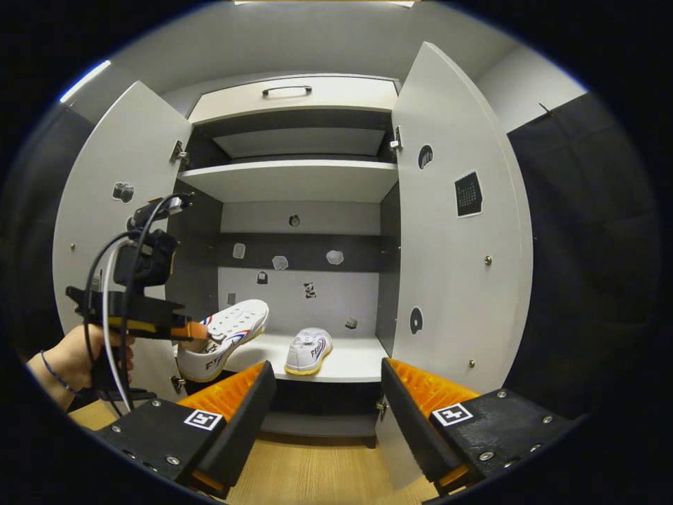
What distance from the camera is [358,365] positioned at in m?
0.423

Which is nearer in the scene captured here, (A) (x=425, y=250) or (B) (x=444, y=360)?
(B) (x=444, y=360)

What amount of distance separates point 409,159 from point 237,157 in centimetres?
62.6

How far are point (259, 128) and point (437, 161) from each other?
51.0 cm

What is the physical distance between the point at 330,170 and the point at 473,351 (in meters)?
0.445

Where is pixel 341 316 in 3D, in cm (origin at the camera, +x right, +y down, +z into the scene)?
(1.6, 22.6, 66.9)

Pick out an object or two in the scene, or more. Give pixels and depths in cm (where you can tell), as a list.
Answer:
- wood floor (308,470)
- shoe cabinet (294,179): 50.4 cm

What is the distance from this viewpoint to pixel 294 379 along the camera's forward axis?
14.30 inches

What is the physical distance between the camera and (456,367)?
16.9 centimetres

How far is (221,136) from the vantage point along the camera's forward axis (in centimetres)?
52.1

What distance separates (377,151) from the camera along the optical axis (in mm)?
663

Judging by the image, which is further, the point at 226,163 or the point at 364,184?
the point at 226,163

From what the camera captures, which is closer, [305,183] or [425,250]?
[425,250]

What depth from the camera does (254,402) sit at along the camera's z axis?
0.092 metres

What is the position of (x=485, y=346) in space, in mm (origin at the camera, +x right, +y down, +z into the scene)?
(123, 85, 136)

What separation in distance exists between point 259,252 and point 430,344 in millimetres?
575

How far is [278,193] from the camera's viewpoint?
611mm

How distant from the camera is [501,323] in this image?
124 mm
